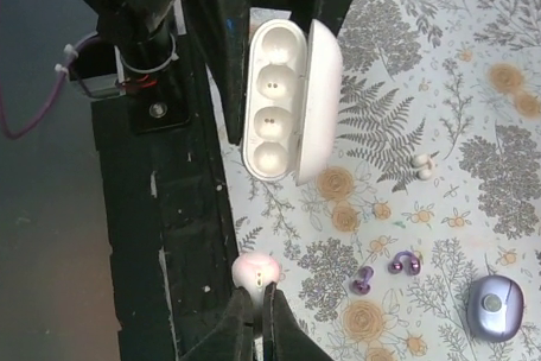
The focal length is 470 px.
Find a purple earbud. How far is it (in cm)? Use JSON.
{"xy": [361, 285], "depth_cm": 45.0}
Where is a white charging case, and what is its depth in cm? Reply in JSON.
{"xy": [294, 73], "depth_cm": 19.3}
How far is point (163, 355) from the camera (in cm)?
45.5
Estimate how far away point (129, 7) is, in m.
0.424
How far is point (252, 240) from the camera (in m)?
0.484
